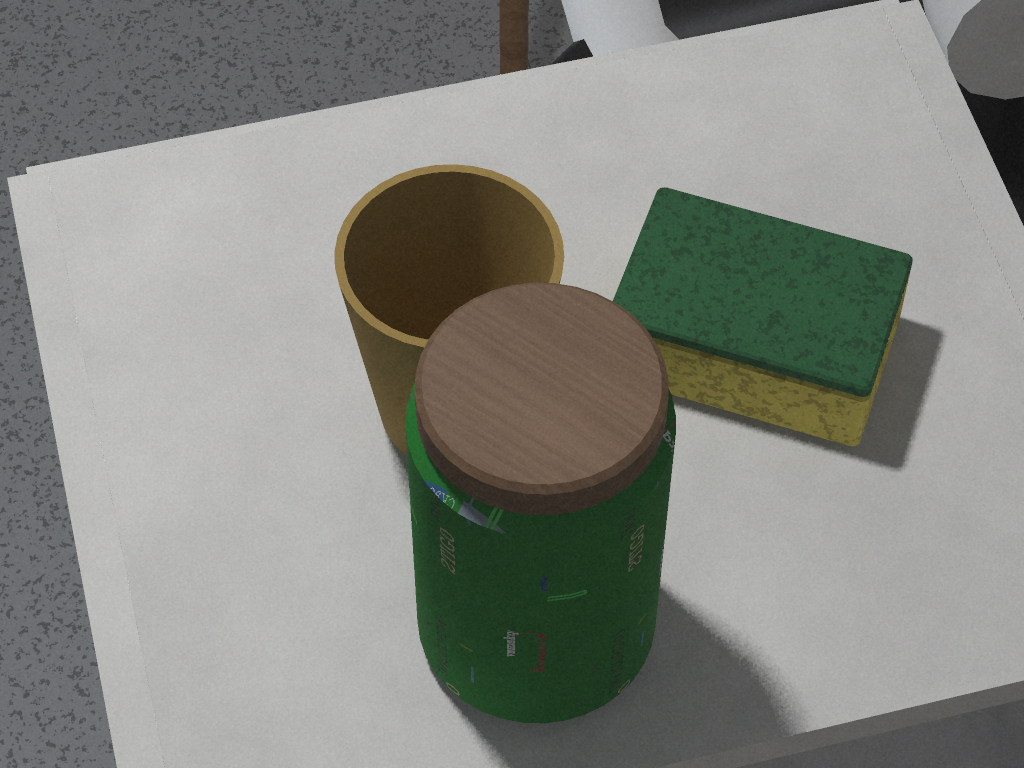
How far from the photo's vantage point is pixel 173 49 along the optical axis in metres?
2.66

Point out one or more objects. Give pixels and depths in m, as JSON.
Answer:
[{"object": "sponge", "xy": [765, 313], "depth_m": 0.838}]

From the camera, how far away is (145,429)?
857 mm

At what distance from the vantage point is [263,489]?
84.4 cm

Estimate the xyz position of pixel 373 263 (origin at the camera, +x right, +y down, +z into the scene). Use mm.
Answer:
(-45, -39, 819)

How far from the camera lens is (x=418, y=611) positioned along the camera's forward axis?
78.9cm

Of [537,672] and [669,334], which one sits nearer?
[537,672]

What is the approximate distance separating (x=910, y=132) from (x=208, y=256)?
263 millimetres

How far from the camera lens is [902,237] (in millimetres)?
903

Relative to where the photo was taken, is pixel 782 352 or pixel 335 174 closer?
pixel 782 352

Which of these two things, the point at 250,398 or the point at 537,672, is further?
the point at 250,398

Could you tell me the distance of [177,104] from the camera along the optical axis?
8.586ft

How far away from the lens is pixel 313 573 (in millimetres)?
826

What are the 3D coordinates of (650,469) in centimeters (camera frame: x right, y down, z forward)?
(3.9, 2.4, 70.1)

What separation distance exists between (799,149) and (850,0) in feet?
1.08

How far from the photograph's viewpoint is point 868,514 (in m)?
0.84

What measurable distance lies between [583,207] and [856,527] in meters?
0.16

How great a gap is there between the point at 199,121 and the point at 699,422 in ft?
5.94
